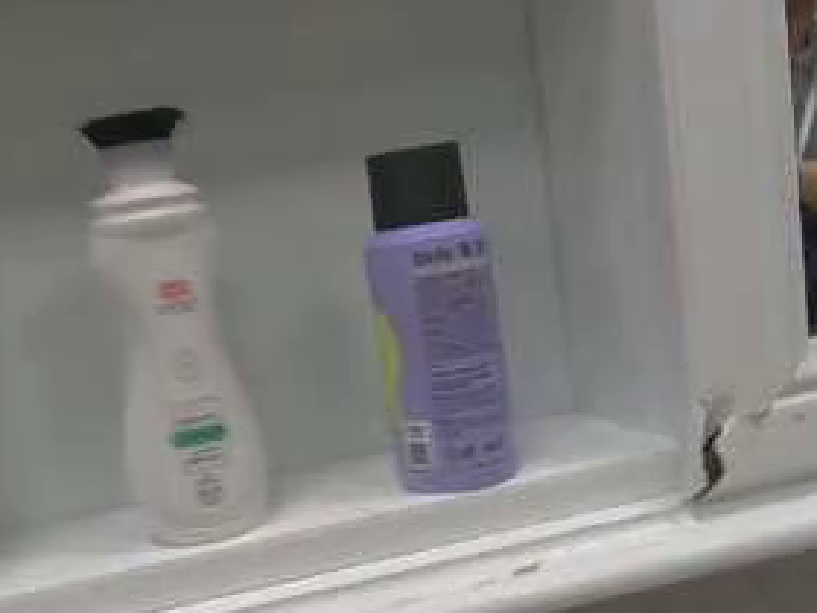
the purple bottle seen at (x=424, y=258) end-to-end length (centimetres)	12.0
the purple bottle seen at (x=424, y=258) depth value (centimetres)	39.6
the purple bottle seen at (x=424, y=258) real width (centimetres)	4.2
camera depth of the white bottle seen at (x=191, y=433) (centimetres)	39.5
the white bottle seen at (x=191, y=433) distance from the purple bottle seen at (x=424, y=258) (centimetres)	10.0
